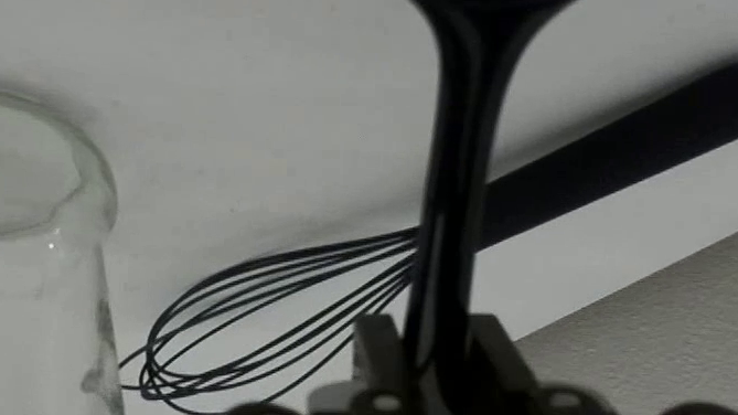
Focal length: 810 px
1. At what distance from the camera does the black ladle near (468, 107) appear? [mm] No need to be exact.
143 mm.
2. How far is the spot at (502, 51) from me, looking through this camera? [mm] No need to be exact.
138 mm.
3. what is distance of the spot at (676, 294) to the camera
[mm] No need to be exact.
644 mm.
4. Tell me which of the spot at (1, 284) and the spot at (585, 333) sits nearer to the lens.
The spot at (1, 284).
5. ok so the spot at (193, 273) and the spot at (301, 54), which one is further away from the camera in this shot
The spot at (193, 273).
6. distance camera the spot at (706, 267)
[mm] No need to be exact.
633 mm.
